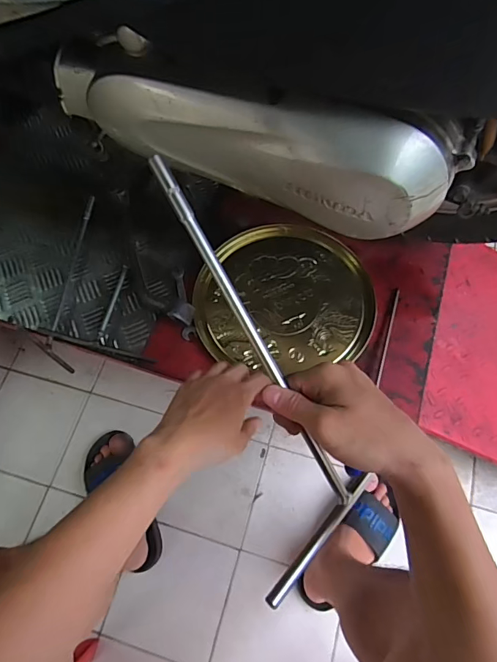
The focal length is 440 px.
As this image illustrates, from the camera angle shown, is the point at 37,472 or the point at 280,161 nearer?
the point at 280,161

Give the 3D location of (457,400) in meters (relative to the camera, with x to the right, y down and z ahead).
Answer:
(0.369, 0.123, 0.769)

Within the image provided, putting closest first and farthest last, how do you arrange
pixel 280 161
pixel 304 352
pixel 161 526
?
pixel 280 161 → pixel 304 352 → pixel 161 526

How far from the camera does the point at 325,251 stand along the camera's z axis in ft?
2.21

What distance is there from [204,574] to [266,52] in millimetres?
814

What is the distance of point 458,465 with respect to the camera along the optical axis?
2.779 ft

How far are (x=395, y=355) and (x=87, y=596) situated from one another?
0.47 m

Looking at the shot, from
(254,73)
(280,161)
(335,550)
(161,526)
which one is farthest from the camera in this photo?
(161,526)

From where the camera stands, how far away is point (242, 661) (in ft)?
2.44

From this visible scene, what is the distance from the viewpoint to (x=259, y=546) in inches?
31.97

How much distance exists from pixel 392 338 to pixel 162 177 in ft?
1.41

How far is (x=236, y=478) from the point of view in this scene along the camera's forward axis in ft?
2.81

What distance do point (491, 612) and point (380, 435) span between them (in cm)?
11.5

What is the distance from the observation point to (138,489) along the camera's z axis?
341 mm

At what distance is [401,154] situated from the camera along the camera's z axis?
356mm

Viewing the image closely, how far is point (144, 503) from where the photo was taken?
34.1cm

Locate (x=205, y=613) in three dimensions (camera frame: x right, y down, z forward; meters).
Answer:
(-0.077, 0.504, 0.775)

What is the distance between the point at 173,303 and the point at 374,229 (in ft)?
1.00

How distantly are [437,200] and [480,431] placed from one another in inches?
20.74

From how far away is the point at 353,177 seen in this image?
369 millimetres

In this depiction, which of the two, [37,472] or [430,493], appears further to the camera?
[37,472]

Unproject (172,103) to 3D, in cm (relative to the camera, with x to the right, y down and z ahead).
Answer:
(-6.6, -19.7, 37.8)

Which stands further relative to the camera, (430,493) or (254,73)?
(254,73)
